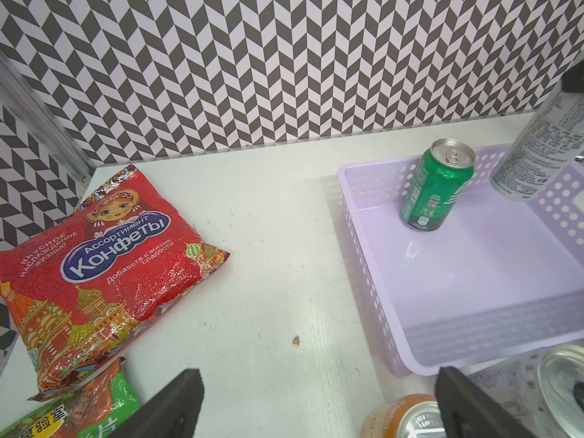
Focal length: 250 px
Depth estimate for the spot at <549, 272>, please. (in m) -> 0.31 meters
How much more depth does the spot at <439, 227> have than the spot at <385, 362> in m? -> 0.10 meters
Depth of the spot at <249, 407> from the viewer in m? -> 0.25 meters
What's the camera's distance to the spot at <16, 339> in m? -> 0.32 meters
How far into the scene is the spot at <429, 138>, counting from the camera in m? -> 0.53 meters
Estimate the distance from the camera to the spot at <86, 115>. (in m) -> 0.47 meters
